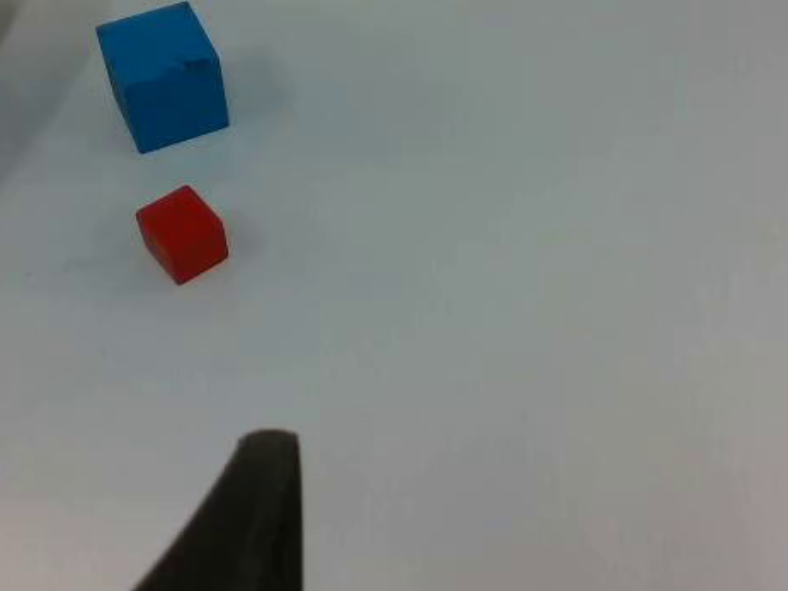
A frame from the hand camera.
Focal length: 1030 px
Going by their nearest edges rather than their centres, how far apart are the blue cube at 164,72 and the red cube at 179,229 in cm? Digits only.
5.4
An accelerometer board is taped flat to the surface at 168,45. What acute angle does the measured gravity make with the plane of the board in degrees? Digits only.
89
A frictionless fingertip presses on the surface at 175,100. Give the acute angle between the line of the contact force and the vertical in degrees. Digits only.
86
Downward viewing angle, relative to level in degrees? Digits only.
54
